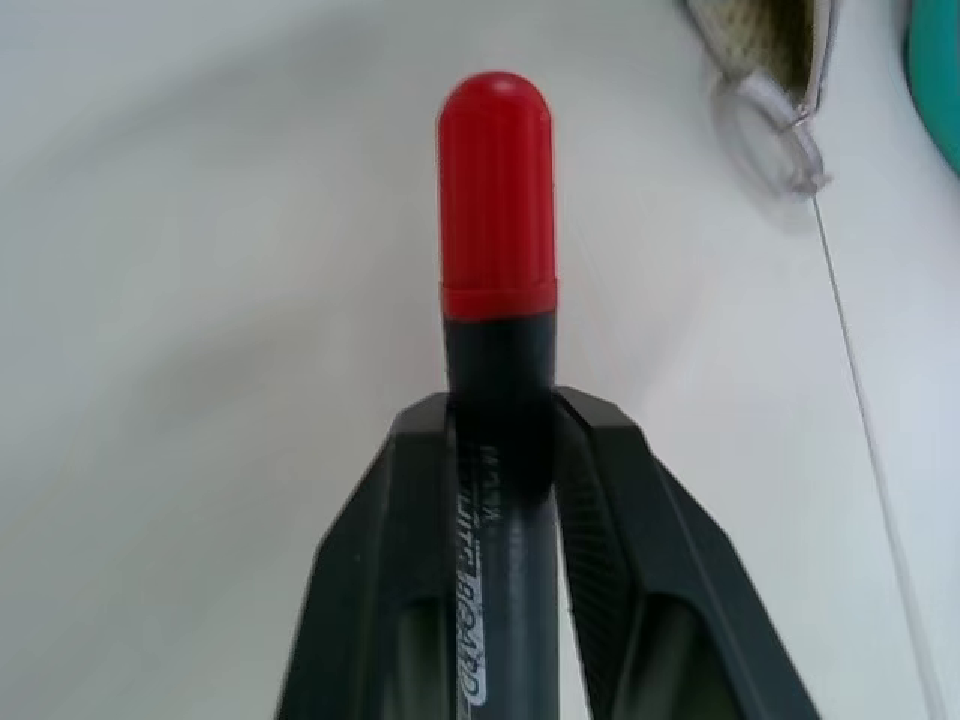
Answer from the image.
I need the width of the red-capped marker at (495, 119). [cm]
-> 1.6 cm
Need depth of the red-capped marker at (495, 119) from the camera.
(A) 14.0 cm (B) 44.5 cm (C) 7.9 cm (D) 25.0 cm
-> C
What does the red-capped marker at (495, 119) measure lengthwise?
(A) 3.3 cm (B) 6.7 cm (C) 13.3 cm
-> A
